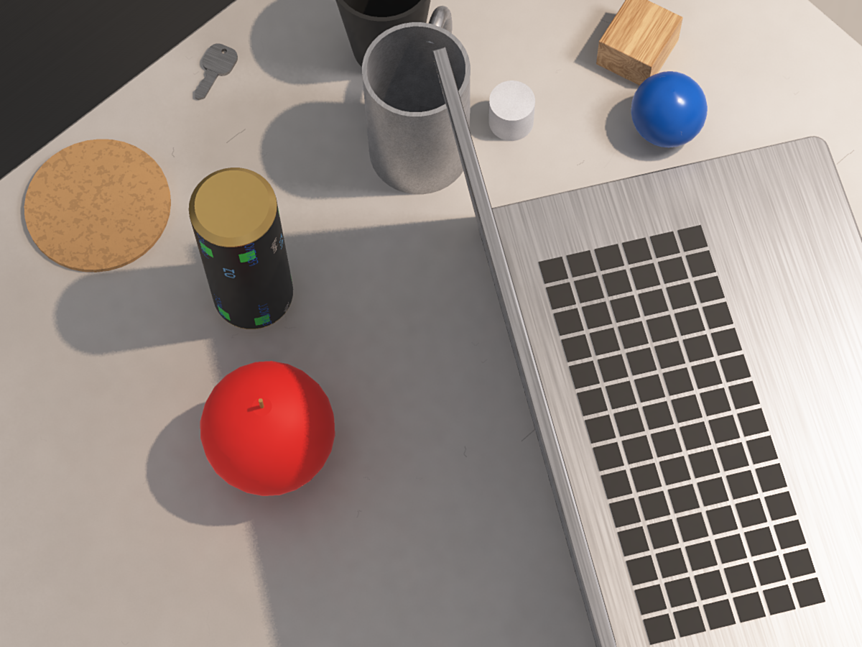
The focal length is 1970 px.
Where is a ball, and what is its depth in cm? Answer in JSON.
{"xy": [669, 109], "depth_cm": 129.7}
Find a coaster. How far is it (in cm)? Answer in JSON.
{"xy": [97, 205], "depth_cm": 132.3}
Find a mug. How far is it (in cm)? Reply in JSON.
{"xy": [414, 86], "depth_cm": 132.5}
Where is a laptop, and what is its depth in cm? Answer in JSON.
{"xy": [694, 389], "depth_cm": 125.7}
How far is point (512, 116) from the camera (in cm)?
131.8
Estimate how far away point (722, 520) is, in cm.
122.1
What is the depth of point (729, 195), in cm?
131.1
